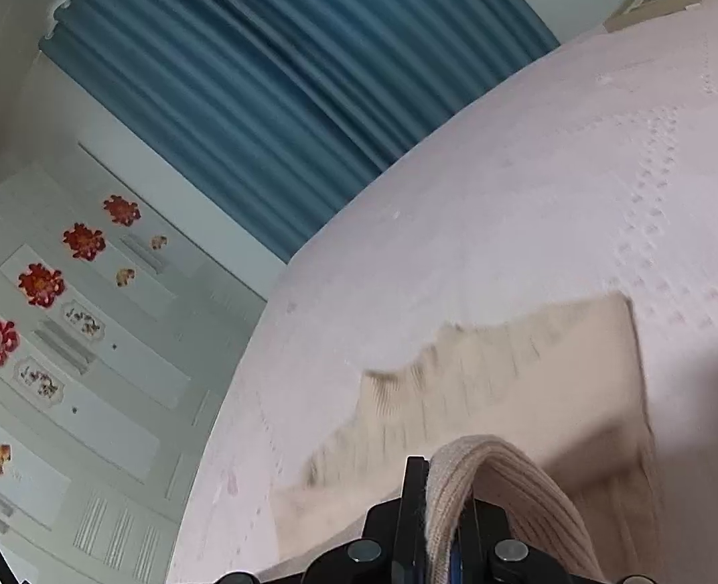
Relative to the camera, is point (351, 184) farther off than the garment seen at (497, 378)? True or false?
True

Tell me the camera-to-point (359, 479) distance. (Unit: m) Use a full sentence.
The range from the camera to point (359, 479) is 0.38m.

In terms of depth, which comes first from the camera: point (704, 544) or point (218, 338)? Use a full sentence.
The nearer to the camera, of point (704, 544) and point (218, 338), is point (704, 544).

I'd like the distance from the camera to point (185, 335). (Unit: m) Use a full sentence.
Looking through the camera, point (185, 335) is about 2.06m away.

